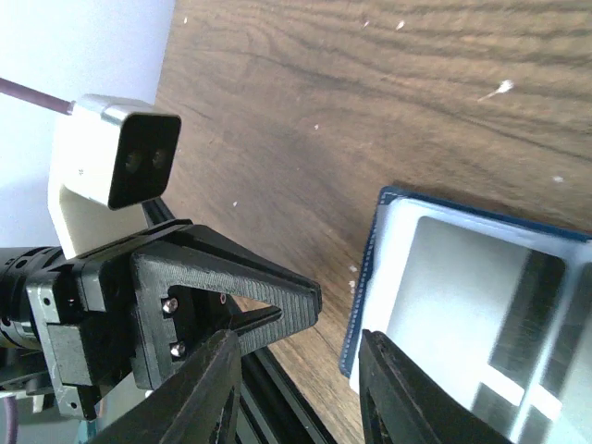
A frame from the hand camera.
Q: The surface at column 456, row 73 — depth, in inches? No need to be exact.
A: ~6 in
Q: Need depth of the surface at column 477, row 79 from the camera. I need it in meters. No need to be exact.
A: ~0.15 m
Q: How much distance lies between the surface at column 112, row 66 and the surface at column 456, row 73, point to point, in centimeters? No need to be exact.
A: ~49 cm
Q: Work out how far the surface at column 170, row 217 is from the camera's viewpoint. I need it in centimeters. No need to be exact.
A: ~42 cm
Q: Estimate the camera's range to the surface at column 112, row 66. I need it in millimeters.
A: ~496 mm
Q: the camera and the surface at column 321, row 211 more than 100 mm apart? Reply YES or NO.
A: YES
